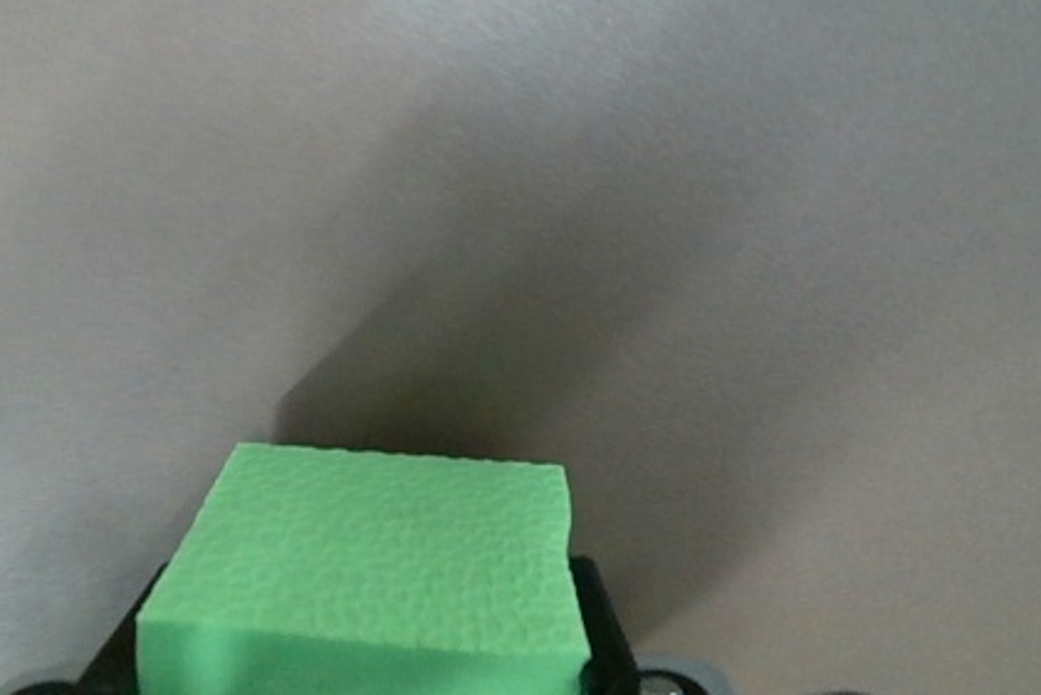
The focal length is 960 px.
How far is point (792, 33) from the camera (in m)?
0.170
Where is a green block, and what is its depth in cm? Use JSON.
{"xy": [362, 629], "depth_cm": 12.8}
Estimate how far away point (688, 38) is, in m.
0.171
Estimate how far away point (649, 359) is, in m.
0.182
